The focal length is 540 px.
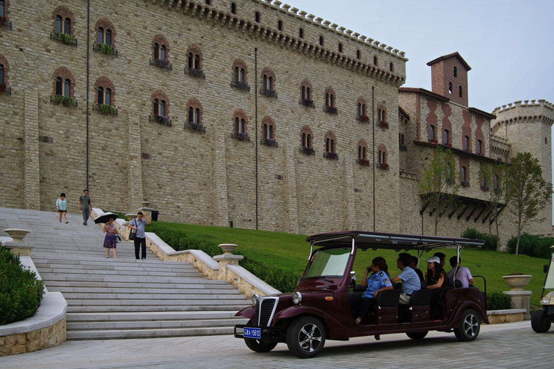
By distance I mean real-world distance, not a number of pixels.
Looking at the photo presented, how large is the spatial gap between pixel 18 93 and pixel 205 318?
21146 mm

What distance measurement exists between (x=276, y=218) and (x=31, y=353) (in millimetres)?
28257

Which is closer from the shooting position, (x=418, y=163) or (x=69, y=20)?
(x=69, y=20)

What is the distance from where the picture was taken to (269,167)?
36.8 metres

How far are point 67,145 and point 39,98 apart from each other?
280cm

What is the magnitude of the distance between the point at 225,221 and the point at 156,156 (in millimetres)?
5768

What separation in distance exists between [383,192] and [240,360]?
36.7 metres

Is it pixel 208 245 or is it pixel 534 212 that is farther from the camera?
pixel 534 212

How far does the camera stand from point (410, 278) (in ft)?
33.2

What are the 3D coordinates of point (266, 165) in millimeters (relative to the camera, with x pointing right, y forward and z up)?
(-705, 36781, 1300)

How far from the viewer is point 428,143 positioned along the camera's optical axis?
4784 centimetres

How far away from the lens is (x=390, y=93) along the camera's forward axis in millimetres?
46250

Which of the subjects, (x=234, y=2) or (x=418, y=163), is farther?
(x=418, y=163)

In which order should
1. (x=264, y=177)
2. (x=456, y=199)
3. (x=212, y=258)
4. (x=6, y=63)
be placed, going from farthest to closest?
1. (x=456, y=199)
2. (x=264, y=177)
3. (x=6, y=63)
4. (x=212, y=258)

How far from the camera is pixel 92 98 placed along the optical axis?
3036 cm

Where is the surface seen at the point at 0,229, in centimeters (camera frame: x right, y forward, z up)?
(-974, 1908, -160)

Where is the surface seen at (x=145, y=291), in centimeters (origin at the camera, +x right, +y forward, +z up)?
(-328, 1349, -266)

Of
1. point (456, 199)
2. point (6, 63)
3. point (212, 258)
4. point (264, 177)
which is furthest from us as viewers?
point (456, 199)

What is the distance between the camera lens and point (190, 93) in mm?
34125

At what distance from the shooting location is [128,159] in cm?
3066

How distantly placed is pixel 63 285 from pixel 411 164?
133 feet

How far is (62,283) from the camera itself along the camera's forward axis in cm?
1280

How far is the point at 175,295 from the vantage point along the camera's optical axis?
1354 centimetres
